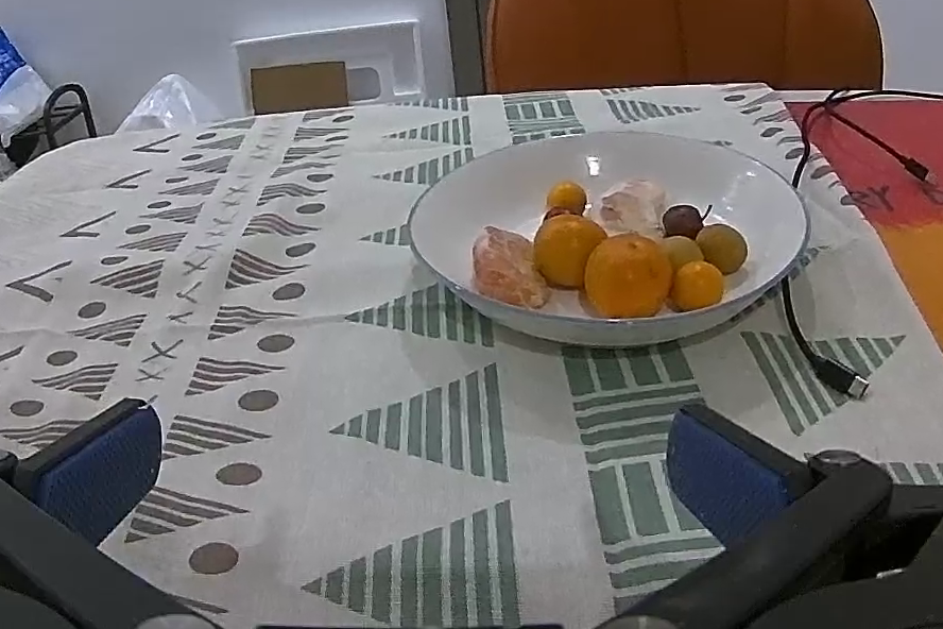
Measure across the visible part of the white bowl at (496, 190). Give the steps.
Actual span ≈ 19.7 cm
Edge pixels: (411, 240), (806, 240)
Span in pixels = 806 - 411 = 395 px
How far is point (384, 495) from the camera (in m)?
0.29
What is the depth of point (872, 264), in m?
0.35
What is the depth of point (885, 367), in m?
0.30
